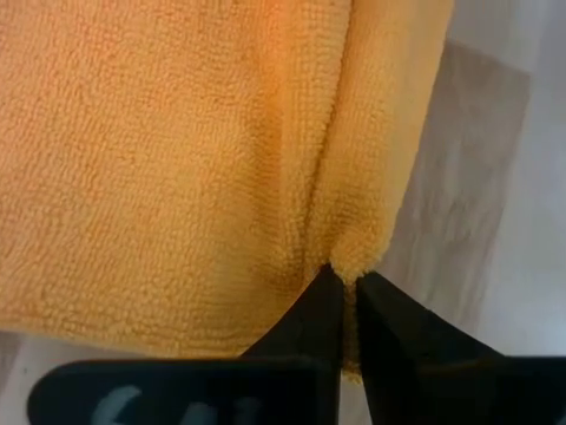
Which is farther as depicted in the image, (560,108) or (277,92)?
(560,108)

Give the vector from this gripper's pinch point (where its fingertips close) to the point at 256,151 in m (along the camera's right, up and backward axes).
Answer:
(-0.025, 0.038, -0.006)

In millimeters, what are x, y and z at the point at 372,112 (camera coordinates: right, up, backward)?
(25, 28, -106)

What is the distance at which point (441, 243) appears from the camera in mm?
128

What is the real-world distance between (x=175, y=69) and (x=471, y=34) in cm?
10.4

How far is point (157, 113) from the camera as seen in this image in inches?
4.47

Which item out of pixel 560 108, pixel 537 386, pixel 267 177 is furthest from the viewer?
pixel 560 108

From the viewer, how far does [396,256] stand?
125mm

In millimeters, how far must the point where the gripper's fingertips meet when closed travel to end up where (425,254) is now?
36

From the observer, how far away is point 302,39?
108mm

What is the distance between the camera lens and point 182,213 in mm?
110

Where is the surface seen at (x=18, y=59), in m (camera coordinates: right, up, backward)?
(-0.073, 0.042, -0.111)

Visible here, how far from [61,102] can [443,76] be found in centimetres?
12.2

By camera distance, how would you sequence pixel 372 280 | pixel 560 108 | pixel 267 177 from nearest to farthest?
pixel 372 280 → pixel 267 177 → pixel 560 108

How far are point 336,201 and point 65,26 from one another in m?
0.09

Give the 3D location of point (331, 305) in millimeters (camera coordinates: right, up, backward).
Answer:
(10, -19, -78)

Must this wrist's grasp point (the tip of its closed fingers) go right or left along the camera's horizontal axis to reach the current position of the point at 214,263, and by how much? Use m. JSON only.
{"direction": "left", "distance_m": 0.037}

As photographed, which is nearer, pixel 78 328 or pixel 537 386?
pixel 537 386

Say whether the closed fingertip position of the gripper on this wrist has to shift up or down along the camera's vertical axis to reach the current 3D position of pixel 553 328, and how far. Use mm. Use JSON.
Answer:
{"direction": "down", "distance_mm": 22}

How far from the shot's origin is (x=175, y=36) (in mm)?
116

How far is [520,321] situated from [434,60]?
96mm

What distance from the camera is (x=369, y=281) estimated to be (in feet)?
0.30

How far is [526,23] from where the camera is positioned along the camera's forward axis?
0.14 metres

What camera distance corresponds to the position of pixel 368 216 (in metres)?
0.10

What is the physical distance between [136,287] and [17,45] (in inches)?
2.96

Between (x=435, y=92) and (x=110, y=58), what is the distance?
10.5cm

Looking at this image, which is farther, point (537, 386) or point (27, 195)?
point (27, 195)
